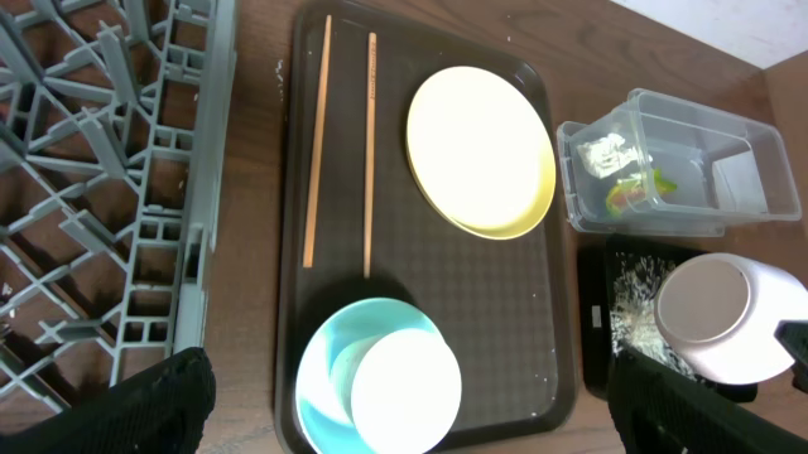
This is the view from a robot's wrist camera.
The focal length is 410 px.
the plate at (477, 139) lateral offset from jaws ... right by 8 cm
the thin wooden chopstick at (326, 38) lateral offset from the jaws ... left by 8 cm
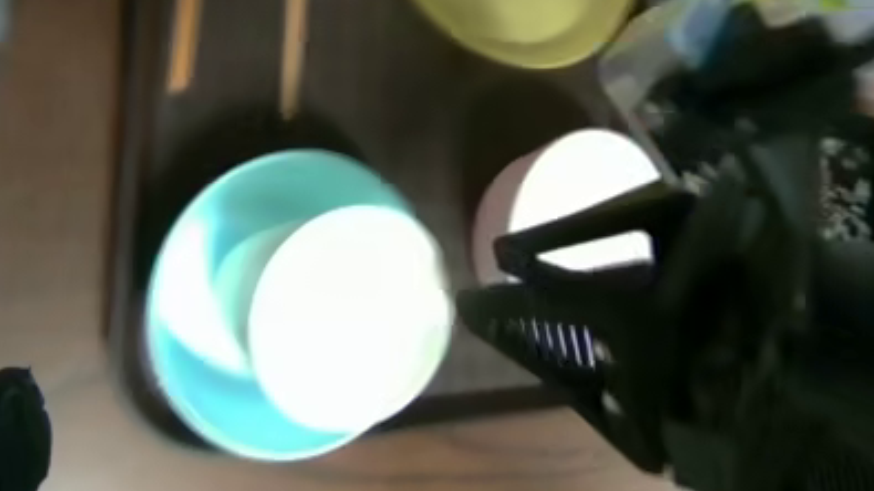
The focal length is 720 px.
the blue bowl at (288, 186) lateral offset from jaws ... left by 4 cm
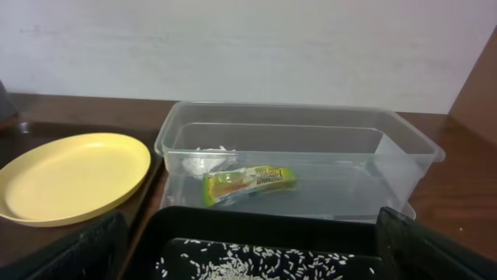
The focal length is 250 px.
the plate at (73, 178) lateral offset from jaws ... left by 24 cm
